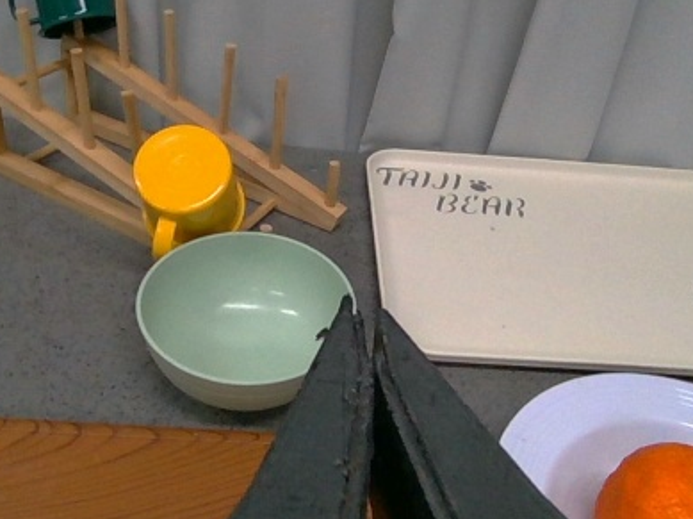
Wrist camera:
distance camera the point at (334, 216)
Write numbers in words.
Sixty-one centimetres
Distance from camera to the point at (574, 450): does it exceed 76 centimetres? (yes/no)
No
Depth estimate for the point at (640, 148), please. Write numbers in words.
Seventy-four centimetres
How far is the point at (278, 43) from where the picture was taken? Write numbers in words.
Sixty-five centimetres
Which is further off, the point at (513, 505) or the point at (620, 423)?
The point at (620, 423)
